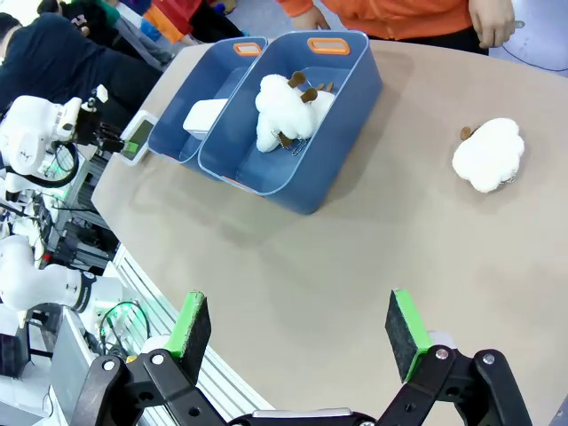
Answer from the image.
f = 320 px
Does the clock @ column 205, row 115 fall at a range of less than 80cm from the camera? Yes
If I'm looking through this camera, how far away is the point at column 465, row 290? About 31.3cm
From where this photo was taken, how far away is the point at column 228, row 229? About 53.4cm
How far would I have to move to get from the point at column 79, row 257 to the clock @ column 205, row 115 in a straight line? About 178.7cm
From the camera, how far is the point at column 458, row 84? About 39.6cm
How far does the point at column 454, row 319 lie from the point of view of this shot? About 30.8cm
